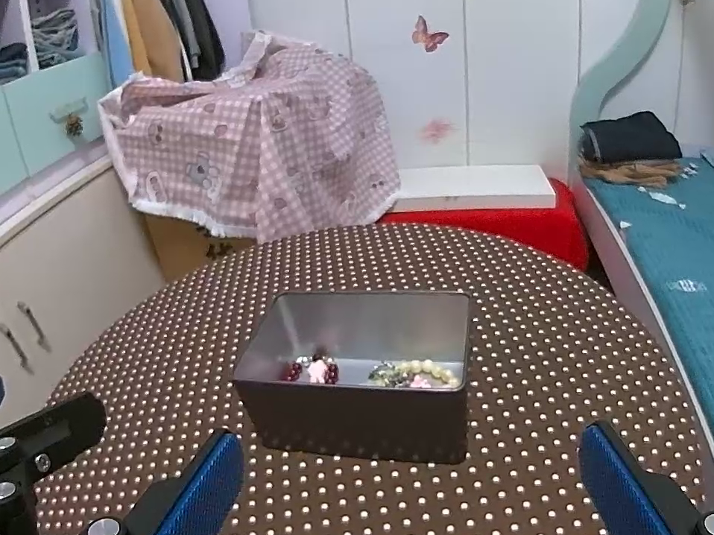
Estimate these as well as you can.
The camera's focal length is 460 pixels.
how wide would u say the metal tin is
A. 3 in
B. 15 in
C. 5 in
D. 8 in
C
Estimate the distance from the camera to the metal tin.
A. 6 in
B. 11 in
B
